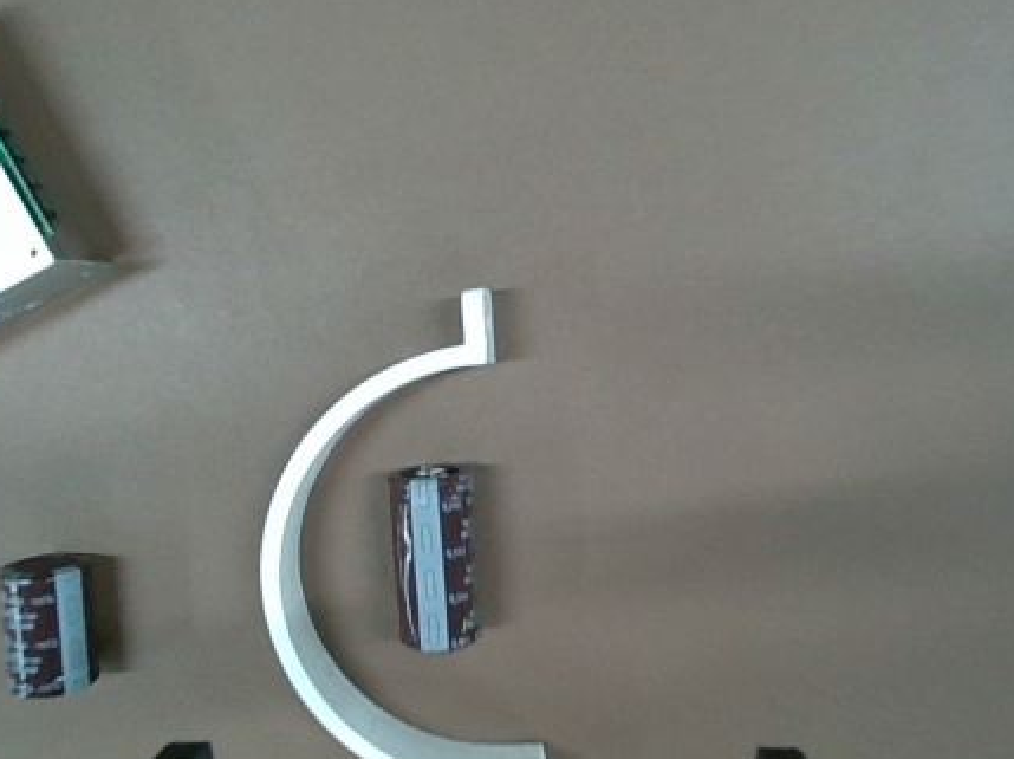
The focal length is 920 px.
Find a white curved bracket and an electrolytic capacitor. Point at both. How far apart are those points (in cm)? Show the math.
White curved bracket: pixel (284, 556), depth ≈ 32.5 cm
Electrolytic capacitor: pixel (436, 554), depth ≈ 31.2 cm
Difference across the image ≈ 5.5 cm
Depth difference = 32.5 − 31.2 = 1.3 cm
Distance = √(difference across the image² + depth difference²) = √(5.5² + 1.3²) = 5.7 cm
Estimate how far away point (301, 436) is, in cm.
33.6
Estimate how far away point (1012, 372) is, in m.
0.326
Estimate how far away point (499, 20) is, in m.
0.309
